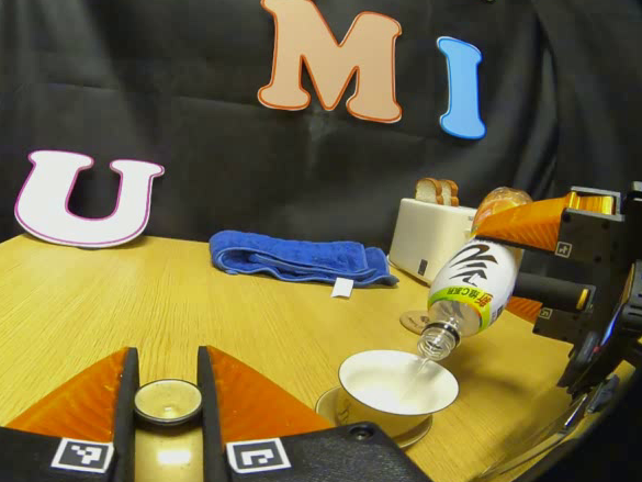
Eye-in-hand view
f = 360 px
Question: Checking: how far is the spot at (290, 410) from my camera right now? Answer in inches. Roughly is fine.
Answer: 4 inches

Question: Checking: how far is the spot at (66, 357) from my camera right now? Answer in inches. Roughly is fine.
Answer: 9 inches

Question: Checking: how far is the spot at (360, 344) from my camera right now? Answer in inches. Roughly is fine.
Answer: 16 inches

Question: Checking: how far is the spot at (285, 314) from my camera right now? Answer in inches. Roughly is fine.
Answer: 18 inches

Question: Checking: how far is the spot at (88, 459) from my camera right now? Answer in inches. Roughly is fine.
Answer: 2 inches

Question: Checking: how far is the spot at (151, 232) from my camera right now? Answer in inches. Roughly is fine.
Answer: 31 inches

